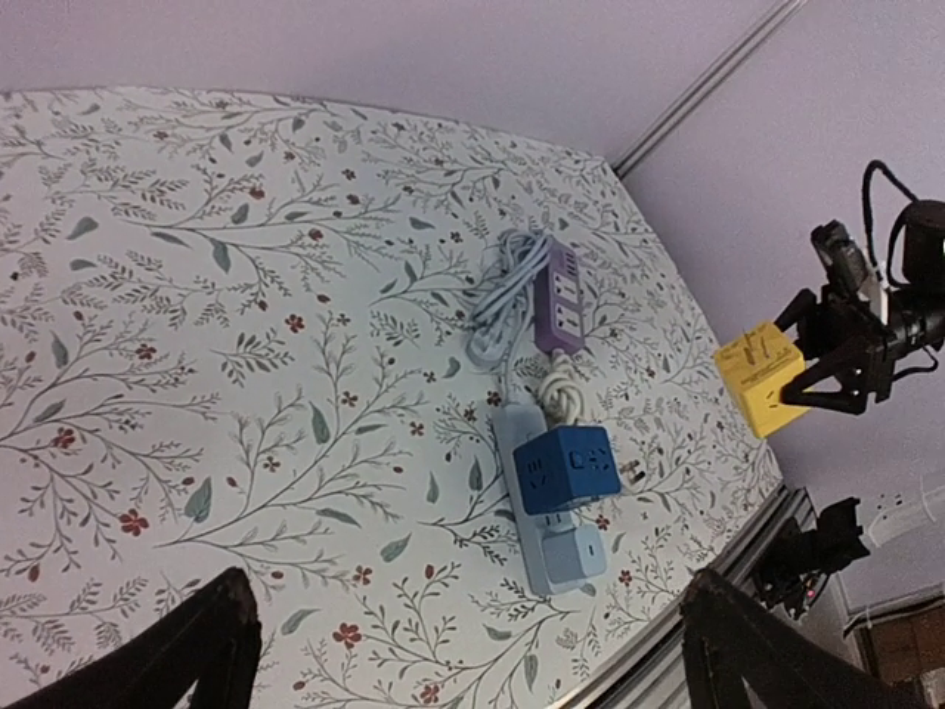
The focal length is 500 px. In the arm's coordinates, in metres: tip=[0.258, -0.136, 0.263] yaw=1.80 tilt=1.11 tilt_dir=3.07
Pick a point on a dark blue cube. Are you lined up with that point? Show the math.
Dark blue cube: at (566, 468)
Where the gripper would land if lowered straight down: (261, 619)
Gap right in the image ~ 0.192 m
Gap up in the image ~ 0.122 m
Image right, in the arm's axes = (cos(yaw), sin(yaw)) = (cos(1.80), sin(1.80)) = (-0.227, 0.974)
Image up, in the arm's axes = (-sin(yaw), cos(yaw)) = (-0.974, -0.227)
Move = gap right * image right + gap up * image up = 0.192 * (-0.227, 0.974) + 0.122 * (-0.974, -0.227) = (-0.162, 0.159) m
Goal = tip + move = (0.258, -0.136) + (-0.162, 0.159) = (0.096, 0.023) m
Length of the move = sqrt((-0.162)**2 + 0.159**2) = 0.227 m
Lined up (within 0.02 m)? 0.227 >= 0.02, so no
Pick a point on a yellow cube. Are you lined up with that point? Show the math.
Yellow cube: at (762, 361)
Where the gripper would land if lowered straight down: (261, 619)
Gap right in the image ~ 0.286 m
Gap up in the image ~ 0.174 m
Image right, in the arm's axes = (cos(yaw), sin(yaw)) = (cos(1.80), sin(1.80)) = (-0.227, 0.974)
Image up, in the arm's axes = (-sin(yaw), cos(yaw)) = (-0.974, -0.227)
Move = gap right * image right + gap up * image up = 0.286 * (-0.227, 0.974) + 0.174 * (-0.974, -0.227) = (-0.234, 0.239) m
Goal = tip + move = (0.258, -0.136) + (-0.234, 0.239) = (0.024, 0.103) m
Length of the move = sqrt((-0.234)**2 + 0.239**2) = 0.334 m
Lined up (within 0.02 m)? 0.334 >= 0.02, so no
